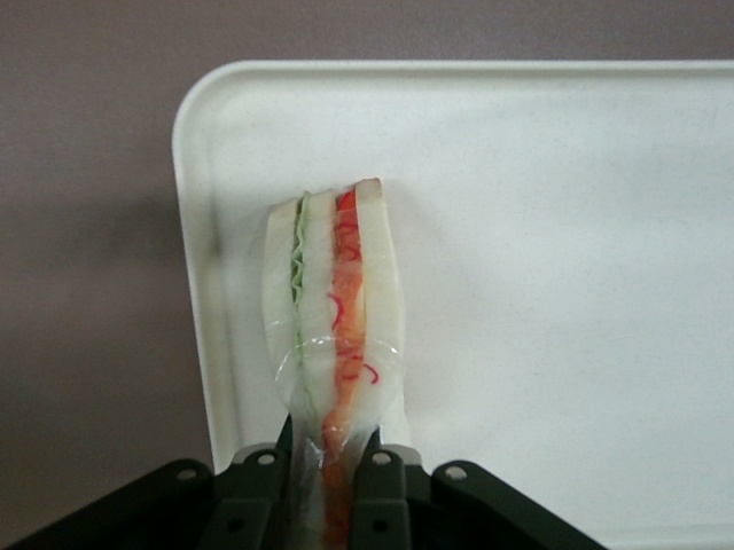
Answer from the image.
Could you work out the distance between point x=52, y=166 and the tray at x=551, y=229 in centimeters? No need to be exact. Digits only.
22
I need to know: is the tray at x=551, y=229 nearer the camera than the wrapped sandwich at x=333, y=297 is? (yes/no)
no
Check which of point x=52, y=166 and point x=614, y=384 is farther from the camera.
point x=614, y=384
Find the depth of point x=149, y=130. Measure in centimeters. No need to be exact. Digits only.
19
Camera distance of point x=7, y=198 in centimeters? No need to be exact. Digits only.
19
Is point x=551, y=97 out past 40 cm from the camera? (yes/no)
no
